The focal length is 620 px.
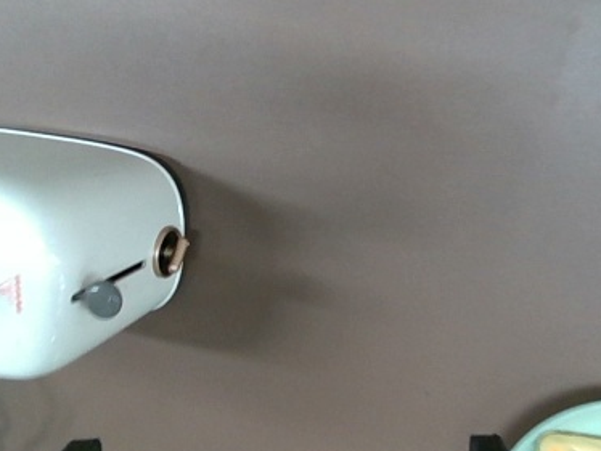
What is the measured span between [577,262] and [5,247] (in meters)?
0.370

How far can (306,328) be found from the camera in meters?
0.502

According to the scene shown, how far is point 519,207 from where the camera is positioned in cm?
42.8

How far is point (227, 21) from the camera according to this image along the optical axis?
1.517 feet

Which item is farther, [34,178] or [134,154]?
[134,154]

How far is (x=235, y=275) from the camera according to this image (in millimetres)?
510

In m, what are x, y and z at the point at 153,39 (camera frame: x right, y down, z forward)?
(-0.113, -0.145, 0.484)

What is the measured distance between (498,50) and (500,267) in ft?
0.500

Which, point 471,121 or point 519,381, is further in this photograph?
point 519,381

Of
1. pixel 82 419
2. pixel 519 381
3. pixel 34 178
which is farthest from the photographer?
pixel 82 419

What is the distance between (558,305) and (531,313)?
0.065 feet

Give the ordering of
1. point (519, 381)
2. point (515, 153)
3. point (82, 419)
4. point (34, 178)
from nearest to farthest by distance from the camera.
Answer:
point (34, 178), point (515, 153), point (519, 381), point (82, 419)

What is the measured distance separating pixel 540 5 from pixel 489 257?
17.6 cm

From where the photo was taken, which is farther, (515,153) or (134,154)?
(134,154)

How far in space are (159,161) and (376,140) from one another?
179 millimetres

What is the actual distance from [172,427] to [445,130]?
0.358 m

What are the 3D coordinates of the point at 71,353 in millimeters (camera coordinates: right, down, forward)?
(-144, 81, 399)

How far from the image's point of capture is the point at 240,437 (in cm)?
54.7

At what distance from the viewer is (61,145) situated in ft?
1.593

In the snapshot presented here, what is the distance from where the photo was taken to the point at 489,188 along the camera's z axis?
1.417ft

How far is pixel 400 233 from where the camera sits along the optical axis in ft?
1.507

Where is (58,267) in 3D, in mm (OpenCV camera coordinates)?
(-141, 24, 370)

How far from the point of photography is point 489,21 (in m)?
0.406
